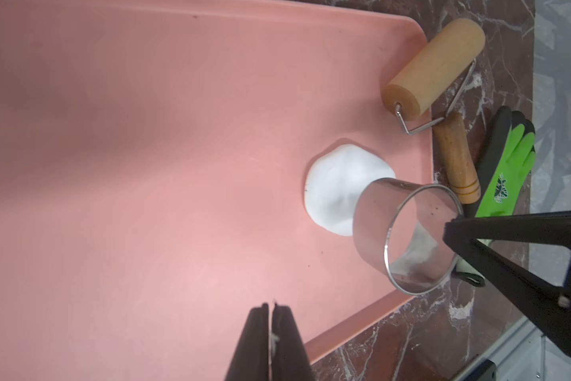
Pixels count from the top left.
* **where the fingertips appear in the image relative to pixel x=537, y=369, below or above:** Above
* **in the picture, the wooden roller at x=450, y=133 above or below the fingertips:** Above
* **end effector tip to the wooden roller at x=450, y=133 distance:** 27.5 centimeters
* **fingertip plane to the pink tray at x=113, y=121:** 8.9 centimeters
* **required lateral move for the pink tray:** Left
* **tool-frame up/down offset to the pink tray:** Up 4.1 centimeters
